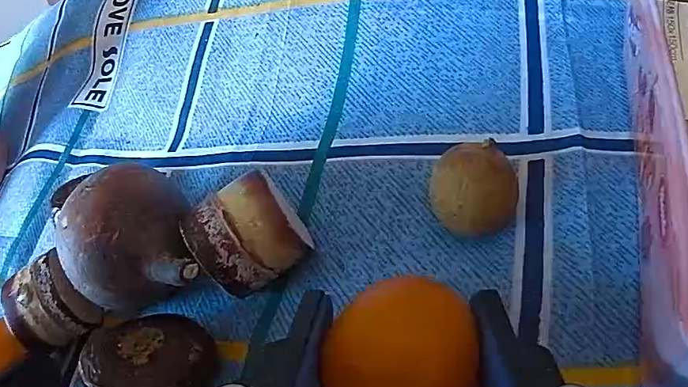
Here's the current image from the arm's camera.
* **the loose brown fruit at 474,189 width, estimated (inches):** 1
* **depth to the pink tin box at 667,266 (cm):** 9
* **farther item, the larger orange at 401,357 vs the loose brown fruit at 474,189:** loose brown fruit
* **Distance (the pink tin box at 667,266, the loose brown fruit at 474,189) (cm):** 6
